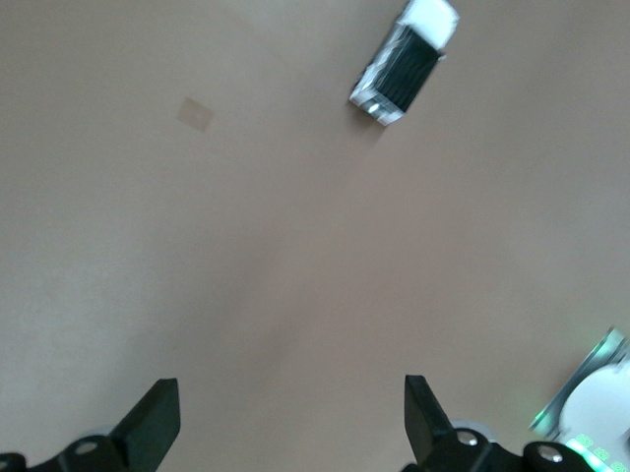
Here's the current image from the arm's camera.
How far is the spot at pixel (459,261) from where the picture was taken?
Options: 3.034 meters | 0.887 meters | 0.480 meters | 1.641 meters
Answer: 0.480 meters
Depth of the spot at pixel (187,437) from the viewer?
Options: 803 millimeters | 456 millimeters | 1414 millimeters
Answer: 456 millimeters
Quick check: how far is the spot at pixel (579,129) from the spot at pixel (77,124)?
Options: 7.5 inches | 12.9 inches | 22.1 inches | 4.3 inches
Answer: 22.1 inches
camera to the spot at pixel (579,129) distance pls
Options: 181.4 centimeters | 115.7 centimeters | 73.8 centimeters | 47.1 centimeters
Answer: 47.1 centimeters
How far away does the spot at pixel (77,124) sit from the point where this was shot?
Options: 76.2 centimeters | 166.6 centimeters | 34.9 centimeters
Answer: 34.9 centimeters
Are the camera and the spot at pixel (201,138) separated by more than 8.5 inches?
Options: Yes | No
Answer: Yes
